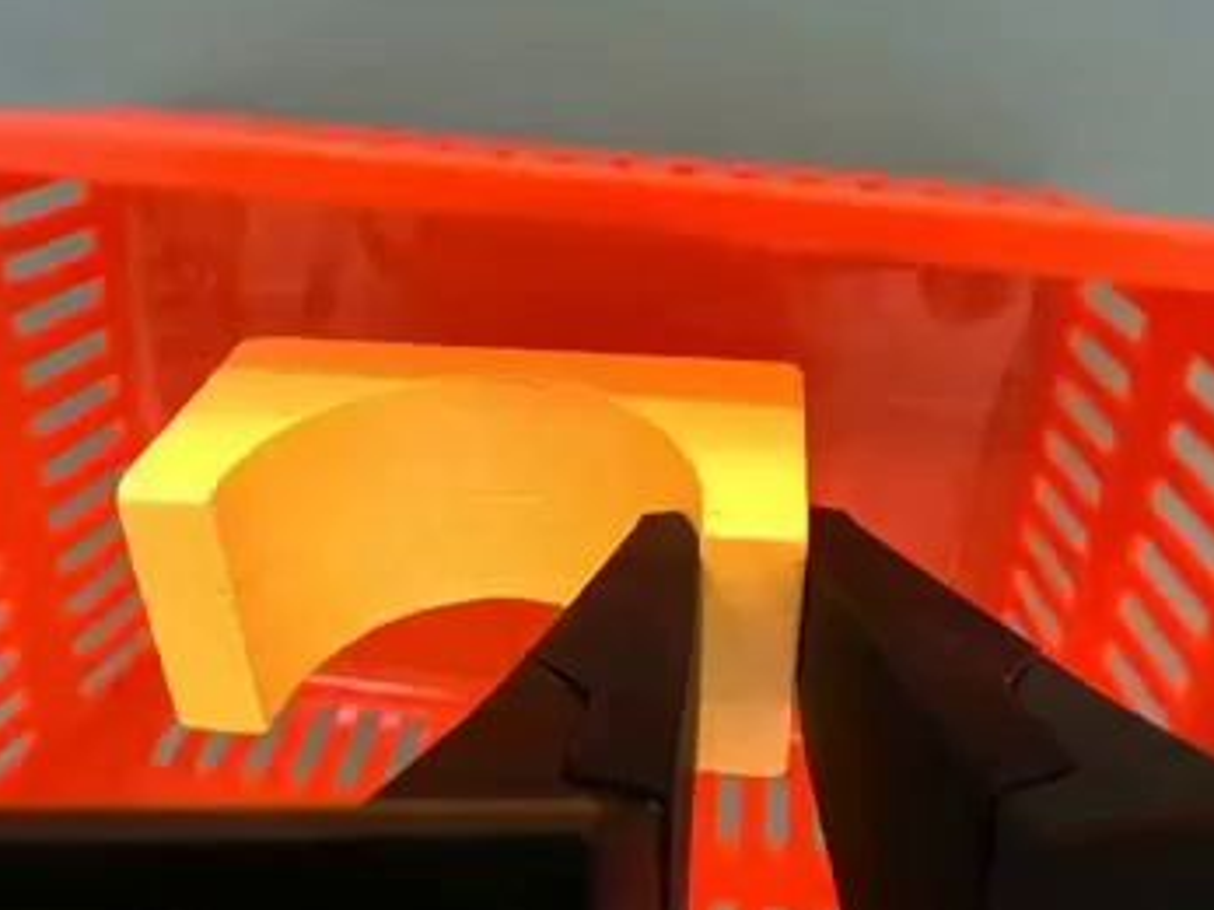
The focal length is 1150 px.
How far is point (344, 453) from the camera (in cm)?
11.4
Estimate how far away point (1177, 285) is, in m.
0.088
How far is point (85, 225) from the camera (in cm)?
14.8
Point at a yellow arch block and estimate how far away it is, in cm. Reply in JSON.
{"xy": [379, 481], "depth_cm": 11.8}
